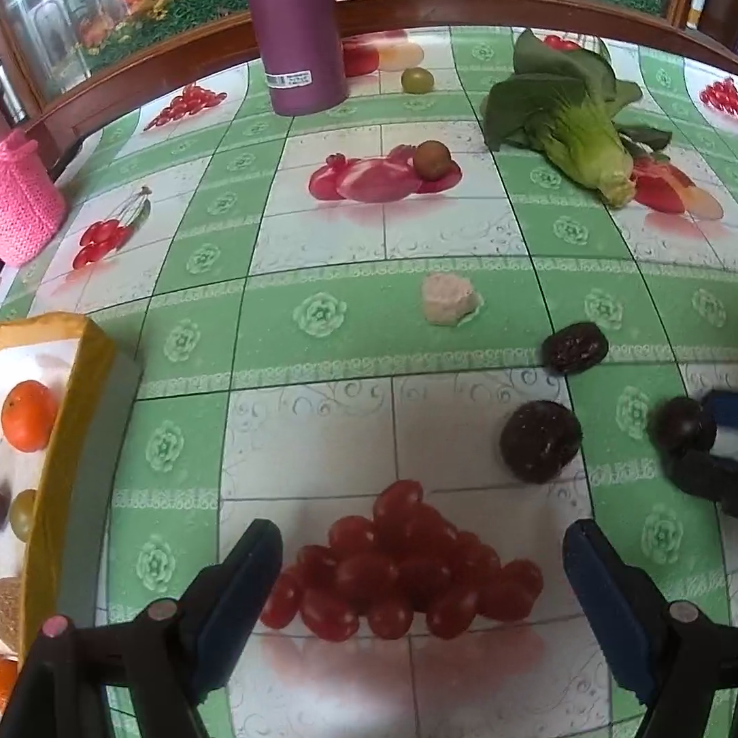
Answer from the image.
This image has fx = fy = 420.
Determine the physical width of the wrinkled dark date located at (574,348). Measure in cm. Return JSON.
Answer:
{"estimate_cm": 1.8}
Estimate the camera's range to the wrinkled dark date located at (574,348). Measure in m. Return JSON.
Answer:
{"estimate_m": 0.144}
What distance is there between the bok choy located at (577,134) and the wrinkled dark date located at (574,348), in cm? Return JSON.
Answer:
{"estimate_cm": 13.8}
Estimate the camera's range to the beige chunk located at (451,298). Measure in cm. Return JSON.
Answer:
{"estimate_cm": 15.5}
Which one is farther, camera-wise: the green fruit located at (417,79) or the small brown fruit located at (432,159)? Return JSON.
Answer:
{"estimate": "green fruit"}
